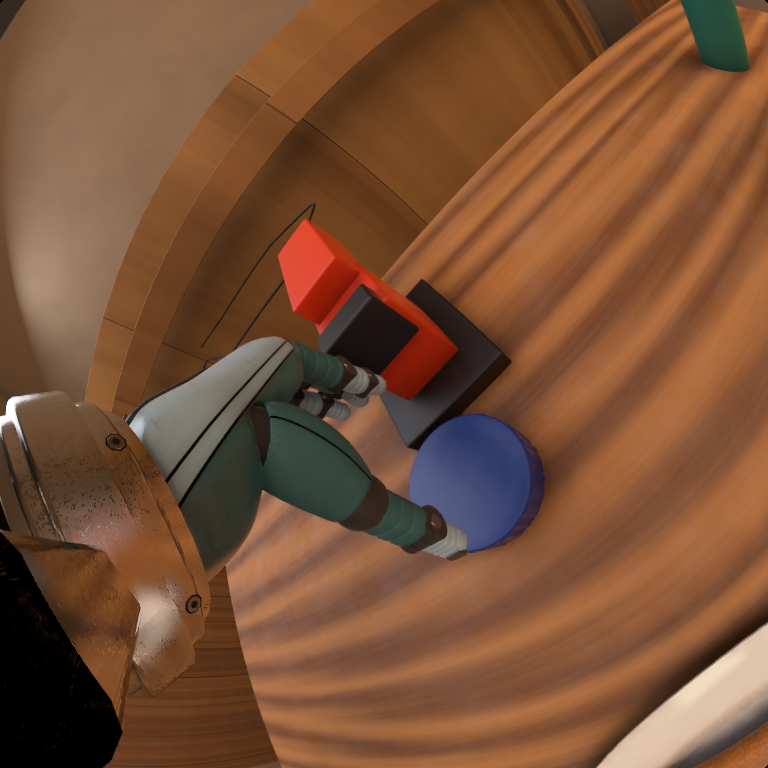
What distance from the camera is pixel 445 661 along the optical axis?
155mm

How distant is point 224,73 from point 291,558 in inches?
57.25

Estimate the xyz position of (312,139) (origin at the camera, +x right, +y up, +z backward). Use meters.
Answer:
(-0.216, 0.739, -0.776)

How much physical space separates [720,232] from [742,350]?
8.4 centimetres

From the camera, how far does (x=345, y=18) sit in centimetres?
51.7

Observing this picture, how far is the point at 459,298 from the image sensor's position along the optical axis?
25.8cm

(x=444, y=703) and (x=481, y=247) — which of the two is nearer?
(x=444, y=703)

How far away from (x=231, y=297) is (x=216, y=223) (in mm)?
366

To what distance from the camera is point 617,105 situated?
181 millimetres

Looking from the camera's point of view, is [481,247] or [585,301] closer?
[585,301]

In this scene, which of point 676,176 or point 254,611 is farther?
point 254,611

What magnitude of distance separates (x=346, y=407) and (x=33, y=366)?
198.2 centimetres

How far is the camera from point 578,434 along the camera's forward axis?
15.9cm

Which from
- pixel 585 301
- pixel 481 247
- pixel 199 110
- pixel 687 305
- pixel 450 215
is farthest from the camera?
pixel 199 110

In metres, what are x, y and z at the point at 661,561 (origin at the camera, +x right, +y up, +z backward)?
(0.136, -0.087, -0.101)

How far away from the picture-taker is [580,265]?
0.187 metres

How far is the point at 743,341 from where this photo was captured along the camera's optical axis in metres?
0.097

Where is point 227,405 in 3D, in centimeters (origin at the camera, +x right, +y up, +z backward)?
(-3.6, -0.5, -7.0)

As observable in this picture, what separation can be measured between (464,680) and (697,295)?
10.76 inches

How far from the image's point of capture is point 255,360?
9.2 centimetres

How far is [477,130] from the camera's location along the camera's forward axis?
0.899 meters

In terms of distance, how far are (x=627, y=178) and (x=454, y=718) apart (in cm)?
40.9

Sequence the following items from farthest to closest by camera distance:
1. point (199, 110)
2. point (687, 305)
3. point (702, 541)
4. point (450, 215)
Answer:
1. point (199, 110)
2. point (450, 215)
3. point (687, 305)
4. point (702, 541)
